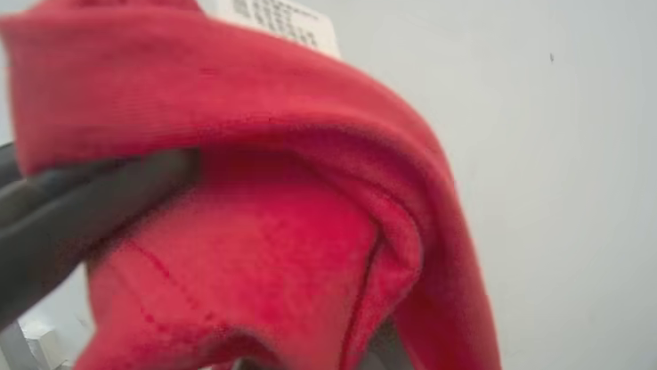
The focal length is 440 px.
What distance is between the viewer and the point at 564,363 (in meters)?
0.537

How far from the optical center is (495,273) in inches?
21.34

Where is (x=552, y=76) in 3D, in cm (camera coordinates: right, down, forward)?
(23.8, -11.5, 47.8)

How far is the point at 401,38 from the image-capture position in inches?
20.64

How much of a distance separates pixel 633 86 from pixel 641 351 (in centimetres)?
31.8

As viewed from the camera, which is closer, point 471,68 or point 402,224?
point 402,224

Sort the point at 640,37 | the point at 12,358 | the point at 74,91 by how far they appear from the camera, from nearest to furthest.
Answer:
the point at 74,91, the point at 640,37, the point at 12,358

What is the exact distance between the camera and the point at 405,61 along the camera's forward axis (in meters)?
0.527

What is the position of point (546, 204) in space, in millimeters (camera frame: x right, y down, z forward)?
(254, 23, 505)

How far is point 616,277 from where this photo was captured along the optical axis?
0.494 m

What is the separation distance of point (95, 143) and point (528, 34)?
496 millimetres

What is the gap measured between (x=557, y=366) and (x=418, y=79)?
41.1cm

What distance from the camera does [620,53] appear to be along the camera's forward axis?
45.1 centimetres

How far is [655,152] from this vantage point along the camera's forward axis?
456 millimetres

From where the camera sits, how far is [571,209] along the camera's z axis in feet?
1.631

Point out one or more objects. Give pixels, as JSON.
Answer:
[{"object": "clothing", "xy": [268, 251]}]

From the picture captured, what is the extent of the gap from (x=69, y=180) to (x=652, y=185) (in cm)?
55.2
